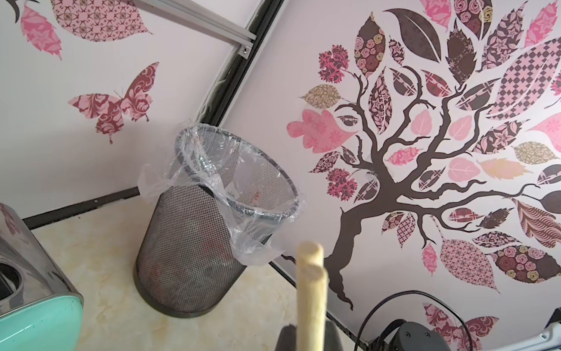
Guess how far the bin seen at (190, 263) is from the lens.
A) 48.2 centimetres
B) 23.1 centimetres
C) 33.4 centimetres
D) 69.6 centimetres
A
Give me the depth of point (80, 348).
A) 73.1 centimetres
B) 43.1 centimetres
B
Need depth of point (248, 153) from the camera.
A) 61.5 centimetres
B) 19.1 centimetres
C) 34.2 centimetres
A
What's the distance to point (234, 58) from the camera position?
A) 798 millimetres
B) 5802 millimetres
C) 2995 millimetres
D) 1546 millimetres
A
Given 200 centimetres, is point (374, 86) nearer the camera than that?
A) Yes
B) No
A
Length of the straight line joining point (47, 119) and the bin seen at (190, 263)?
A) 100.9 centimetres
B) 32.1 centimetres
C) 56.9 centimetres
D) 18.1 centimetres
B
